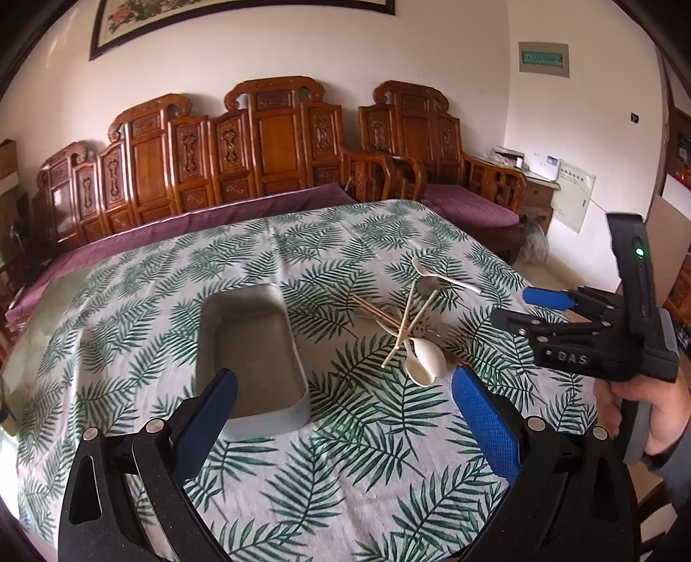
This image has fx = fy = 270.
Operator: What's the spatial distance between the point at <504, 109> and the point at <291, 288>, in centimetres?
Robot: 216.5 centimetres
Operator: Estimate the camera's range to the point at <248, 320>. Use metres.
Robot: 0.392 metres
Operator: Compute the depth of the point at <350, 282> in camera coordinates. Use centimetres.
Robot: 47.8 centimetres
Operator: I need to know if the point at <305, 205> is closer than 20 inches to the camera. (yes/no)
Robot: no
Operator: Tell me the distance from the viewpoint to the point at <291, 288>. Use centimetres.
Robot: 46.0 centimetres
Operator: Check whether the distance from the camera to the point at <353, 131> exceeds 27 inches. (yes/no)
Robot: yes
